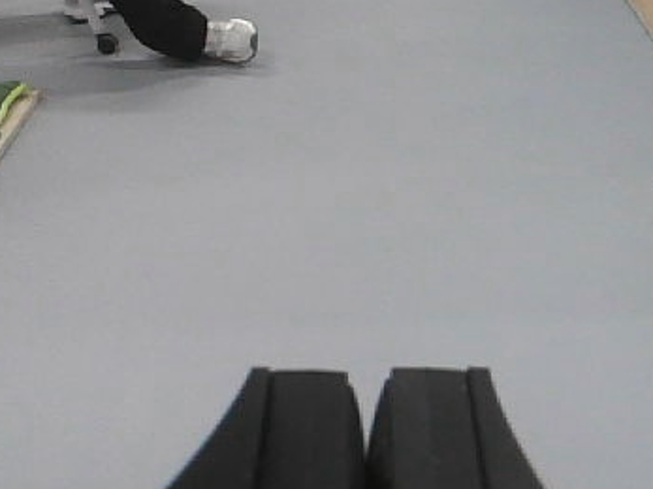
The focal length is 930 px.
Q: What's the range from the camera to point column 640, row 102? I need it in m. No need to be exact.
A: 2.06 m
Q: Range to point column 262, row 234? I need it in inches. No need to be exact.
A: 68 in
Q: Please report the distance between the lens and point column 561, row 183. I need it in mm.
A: 1801 mm
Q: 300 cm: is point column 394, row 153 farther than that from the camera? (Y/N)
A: N
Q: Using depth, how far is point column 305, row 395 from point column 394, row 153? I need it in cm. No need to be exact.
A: 181 cm
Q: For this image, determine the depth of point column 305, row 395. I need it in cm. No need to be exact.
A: 16 cm
